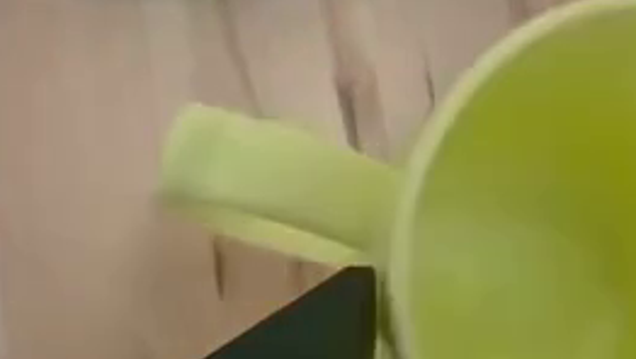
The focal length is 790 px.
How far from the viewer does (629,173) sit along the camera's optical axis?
149 millimetres

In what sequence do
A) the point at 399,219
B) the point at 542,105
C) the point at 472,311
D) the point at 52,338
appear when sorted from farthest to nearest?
the point at 52,338 > the point at 472,311 > the point at 542,105 > the point at 399,219

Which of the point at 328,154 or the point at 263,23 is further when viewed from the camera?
the point at 263,23

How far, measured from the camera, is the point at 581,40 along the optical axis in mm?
119

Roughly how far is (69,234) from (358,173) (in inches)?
3.61

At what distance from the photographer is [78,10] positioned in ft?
0.639

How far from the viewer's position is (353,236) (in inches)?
4.67

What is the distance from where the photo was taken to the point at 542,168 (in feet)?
0.516

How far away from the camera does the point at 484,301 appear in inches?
6.38

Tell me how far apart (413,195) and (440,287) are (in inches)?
2.49

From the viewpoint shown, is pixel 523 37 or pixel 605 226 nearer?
pixel 523 37

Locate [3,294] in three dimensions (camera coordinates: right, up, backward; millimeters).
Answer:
(-65, -24, -184)

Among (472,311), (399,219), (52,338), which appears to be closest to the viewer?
(399,219)

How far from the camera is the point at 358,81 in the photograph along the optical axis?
0.200 m

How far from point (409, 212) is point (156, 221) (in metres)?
0.101

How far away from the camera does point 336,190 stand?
118 millimetres

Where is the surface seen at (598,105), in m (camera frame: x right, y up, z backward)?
(0.052, 0.014, -0.139)

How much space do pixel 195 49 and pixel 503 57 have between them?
0.344 feet

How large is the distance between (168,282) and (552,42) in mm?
109

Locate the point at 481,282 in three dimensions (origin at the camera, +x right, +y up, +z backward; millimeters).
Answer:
(34, -22, -163)

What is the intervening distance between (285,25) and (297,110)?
22 millimetres

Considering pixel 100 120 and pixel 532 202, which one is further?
pixel 100 120

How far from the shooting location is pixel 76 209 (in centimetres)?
18.9
